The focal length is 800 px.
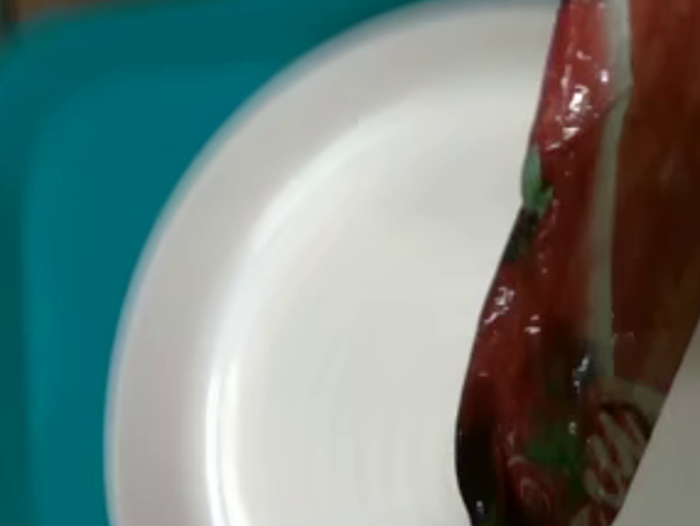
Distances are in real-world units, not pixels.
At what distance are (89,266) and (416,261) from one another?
0.325 feet

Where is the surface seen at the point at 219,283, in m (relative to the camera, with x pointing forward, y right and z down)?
(0.194, -0.029, 0.005)

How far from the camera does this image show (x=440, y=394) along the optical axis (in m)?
0.172

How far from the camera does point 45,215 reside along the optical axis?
24.0cm

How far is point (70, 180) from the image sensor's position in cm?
23.5

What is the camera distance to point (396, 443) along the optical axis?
0.583ft

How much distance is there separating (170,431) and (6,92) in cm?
10.1

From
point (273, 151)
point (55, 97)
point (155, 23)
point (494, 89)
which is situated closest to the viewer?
point (494, 89)

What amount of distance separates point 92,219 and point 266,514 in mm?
93

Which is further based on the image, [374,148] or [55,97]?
[55,97]

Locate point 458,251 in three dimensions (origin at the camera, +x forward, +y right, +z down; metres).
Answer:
(0.172, 0.024, -0.002)

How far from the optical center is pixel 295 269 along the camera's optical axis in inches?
7.44

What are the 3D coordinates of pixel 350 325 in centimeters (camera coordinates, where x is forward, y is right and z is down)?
(18.4, 0.1, 1.4)

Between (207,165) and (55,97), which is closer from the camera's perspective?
(207,165)

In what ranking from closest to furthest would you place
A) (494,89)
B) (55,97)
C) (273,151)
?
1. (494,89)
2. (273,151)
3. (55,97)

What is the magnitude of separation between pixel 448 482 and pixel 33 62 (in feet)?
0.491

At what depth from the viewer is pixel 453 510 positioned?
17.0cm

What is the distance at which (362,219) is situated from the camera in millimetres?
182

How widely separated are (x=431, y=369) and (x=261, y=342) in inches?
1.68

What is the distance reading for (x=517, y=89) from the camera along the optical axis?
6.23 inches

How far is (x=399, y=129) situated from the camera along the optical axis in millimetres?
174

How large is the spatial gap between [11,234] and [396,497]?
0.445 feet
